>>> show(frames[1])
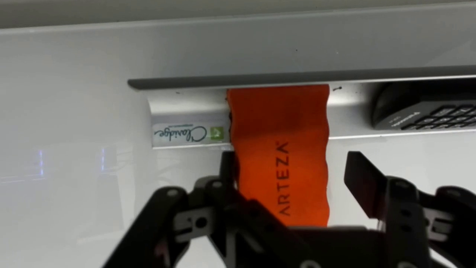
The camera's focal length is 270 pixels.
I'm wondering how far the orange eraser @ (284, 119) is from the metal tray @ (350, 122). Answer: 7.3 centimetres
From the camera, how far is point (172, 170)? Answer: 20.9 centimetres
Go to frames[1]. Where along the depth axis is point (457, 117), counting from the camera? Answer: 17.0 centimetres
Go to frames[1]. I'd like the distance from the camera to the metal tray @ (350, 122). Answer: 19.8 centimetres
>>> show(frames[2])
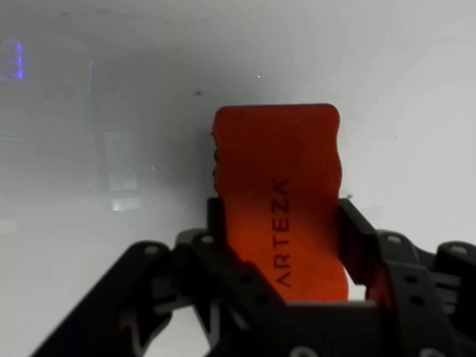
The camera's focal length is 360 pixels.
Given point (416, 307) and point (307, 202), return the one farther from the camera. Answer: point (307, 202)
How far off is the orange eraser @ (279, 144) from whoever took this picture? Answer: 15.5 centimetres
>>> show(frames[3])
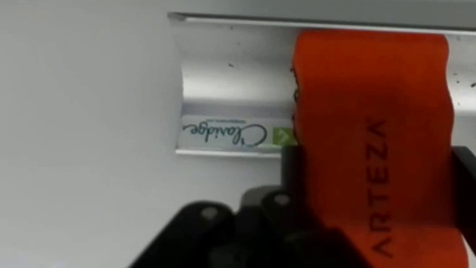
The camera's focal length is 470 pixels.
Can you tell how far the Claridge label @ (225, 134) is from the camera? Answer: 20.2 centimetres
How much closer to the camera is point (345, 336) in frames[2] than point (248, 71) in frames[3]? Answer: 11.1 centimetres
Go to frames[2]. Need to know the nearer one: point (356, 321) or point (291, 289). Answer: point (356, 321)
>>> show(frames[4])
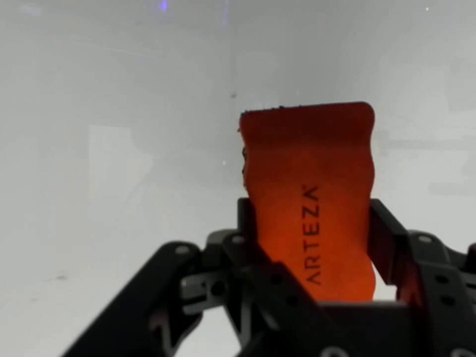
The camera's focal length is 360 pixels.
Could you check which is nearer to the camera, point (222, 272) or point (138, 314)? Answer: point (138, 314)
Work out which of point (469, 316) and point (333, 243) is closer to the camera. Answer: point (469, 316)
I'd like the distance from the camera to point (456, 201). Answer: 29.0 centimetres
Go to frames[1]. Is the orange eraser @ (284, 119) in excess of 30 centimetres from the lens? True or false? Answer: false
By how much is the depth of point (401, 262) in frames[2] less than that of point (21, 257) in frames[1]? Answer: 11.3 centimetres
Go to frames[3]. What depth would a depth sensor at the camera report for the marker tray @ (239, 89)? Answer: 20.4 centimetres
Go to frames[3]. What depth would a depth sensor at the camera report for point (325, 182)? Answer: 15.2 centimetres
